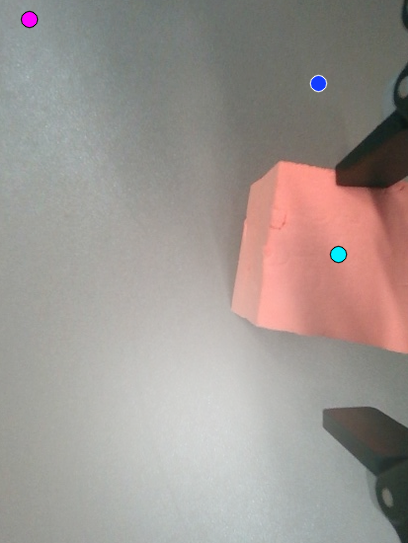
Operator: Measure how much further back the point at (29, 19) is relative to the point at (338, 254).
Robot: 4.2 cm
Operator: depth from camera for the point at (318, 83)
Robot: 18.7 cm
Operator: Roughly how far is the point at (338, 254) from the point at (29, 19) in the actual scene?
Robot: 17.5 cm
